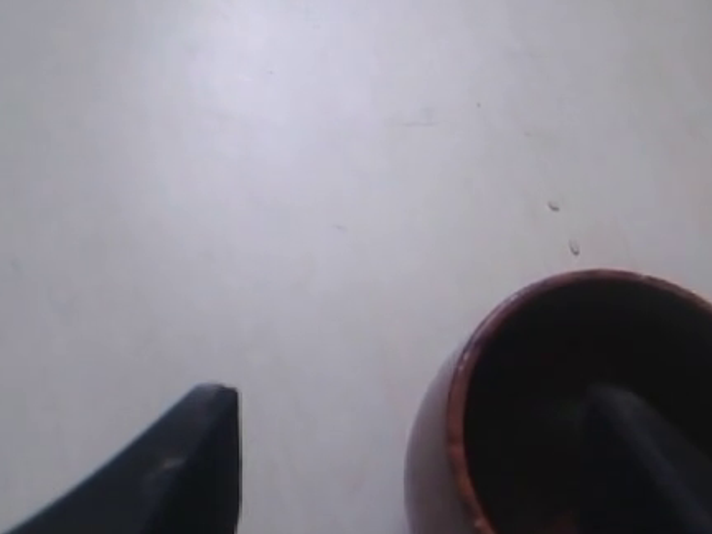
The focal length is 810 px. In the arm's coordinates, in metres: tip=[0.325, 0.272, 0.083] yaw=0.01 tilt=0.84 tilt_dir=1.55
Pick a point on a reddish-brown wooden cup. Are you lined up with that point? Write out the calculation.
Reddish-brown wooden cup: at (490, 475)
Spot straight below the gripper: (401, 503)
Error right in the picture ≈ 0.022 m
Error up in the picture ≈ 0.012 m
Picture right, in the arm's axes = (cos(yaw), sin(yaw)) = (cos(0.01), sin(0.01)) = (1.000, 0.010)
Picture up, in the arm's axes = (-sin(yaw), cos(yaw)) = (-0.010, 1.000)
Move = error right × picture right + error up × picture up = 0.022 × (1.000, 0.010) + 0.012 × (-0.010, 1.000) = (0.022, 0.012) m
Target = tip + move = (0.325, 0.272) + (0.022, 0.012) = (0.347, 0.284) m
Length of the move = √(0.022² + 0.012²) = 0.025 m
Lined up (within 0.02 m)? 0.025 ≥ 0.02, so no
